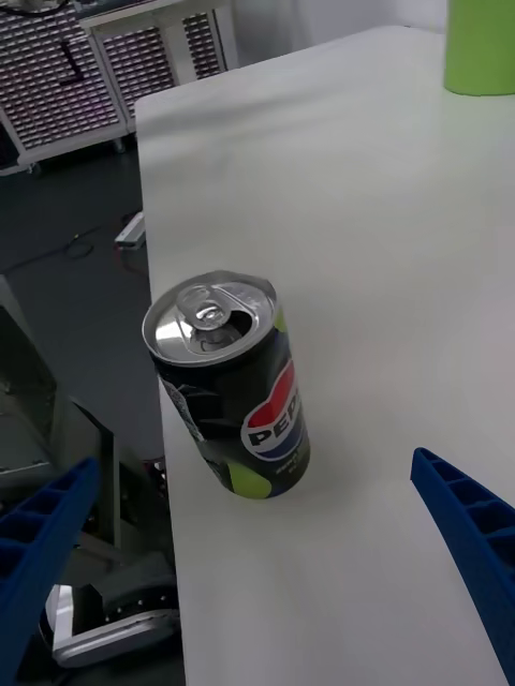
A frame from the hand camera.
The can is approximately 4.9 cm in width.
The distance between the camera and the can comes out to 14.0 cm.
